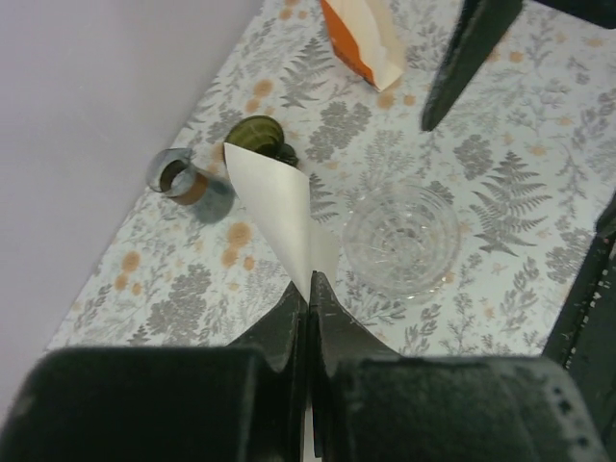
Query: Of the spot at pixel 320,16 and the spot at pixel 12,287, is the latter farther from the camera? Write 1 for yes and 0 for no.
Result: 0
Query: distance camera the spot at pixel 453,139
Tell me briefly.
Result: Roughly 577 mm from the viewpoint.
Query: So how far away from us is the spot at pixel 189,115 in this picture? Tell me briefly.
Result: The depth is 753 mm.
